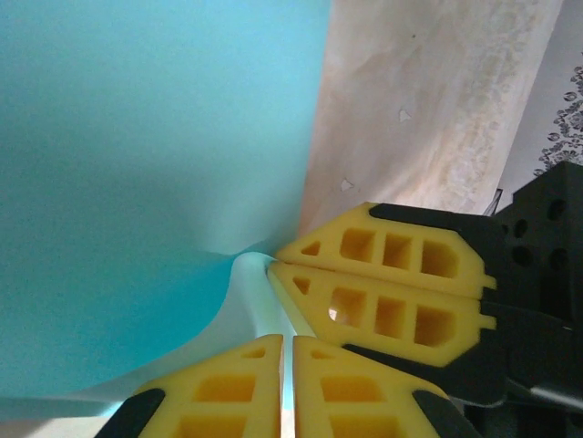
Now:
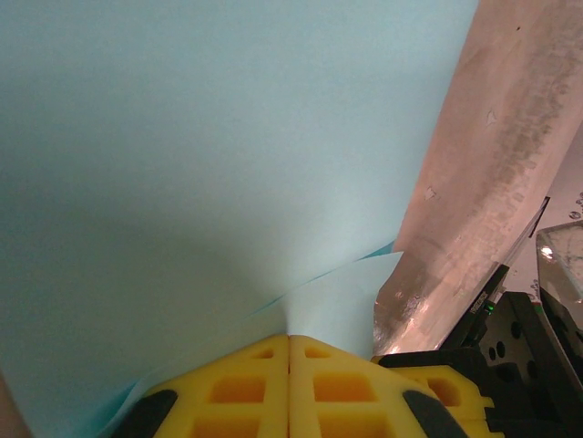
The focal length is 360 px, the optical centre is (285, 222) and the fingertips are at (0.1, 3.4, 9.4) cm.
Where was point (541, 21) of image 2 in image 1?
[441, 29]
